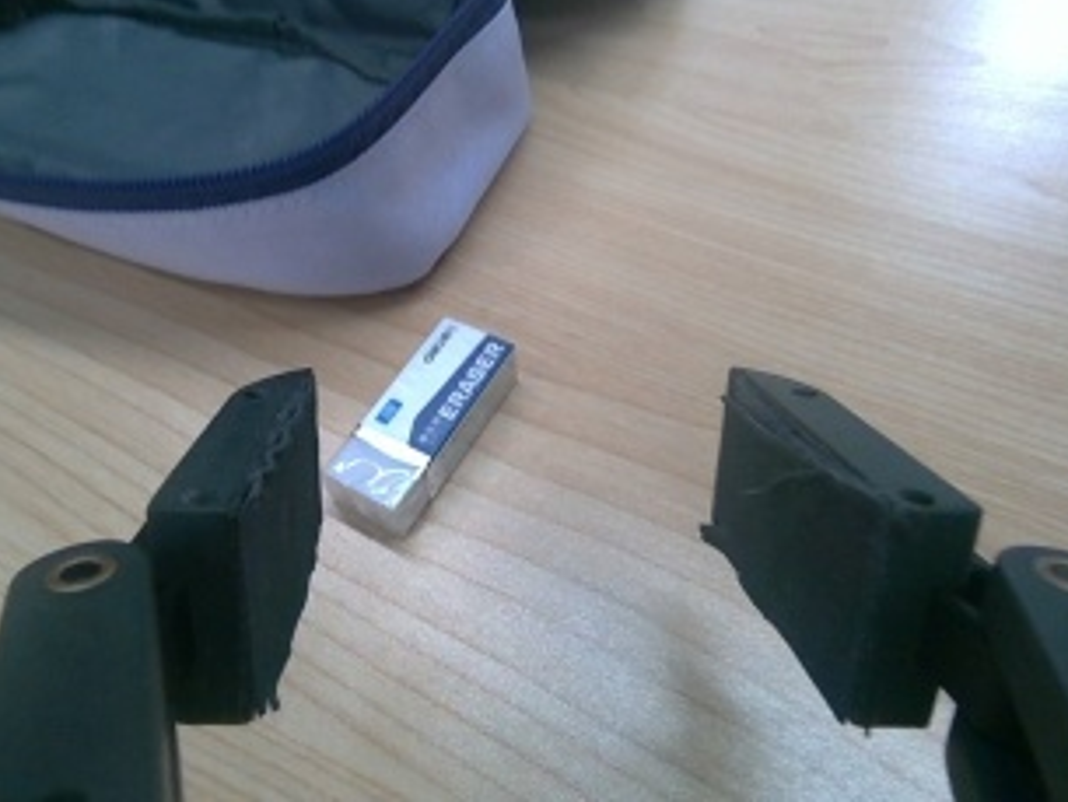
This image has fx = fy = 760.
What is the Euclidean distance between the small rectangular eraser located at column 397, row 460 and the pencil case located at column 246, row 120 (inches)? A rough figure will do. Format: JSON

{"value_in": 5}

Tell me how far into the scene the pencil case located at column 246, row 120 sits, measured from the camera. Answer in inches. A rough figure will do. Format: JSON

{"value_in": 9}

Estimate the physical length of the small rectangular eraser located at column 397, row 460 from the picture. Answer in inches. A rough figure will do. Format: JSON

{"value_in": 2}

